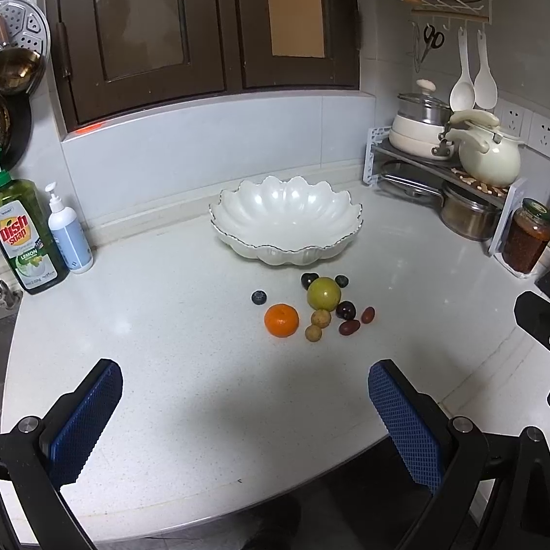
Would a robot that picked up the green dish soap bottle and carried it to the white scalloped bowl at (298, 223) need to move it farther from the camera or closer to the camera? farther
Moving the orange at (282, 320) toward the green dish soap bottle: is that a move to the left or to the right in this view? left
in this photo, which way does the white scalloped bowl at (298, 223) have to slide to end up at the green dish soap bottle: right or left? left
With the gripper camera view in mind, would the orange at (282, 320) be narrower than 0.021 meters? no
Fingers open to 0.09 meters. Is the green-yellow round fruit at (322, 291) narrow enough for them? yes
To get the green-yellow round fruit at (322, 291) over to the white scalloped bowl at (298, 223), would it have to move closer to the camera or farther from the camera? farther
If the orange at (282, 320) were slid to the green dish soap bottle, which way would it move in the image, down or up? up
